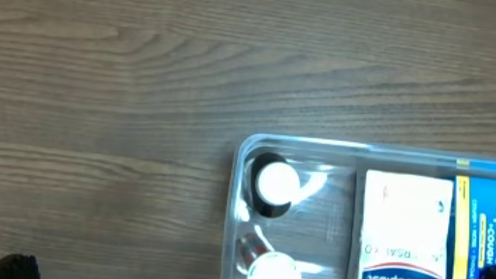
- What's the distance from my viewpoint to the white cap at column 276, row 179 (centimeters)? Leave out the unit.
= 31.9
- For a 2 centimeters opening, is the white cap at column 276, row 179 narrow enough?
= nope
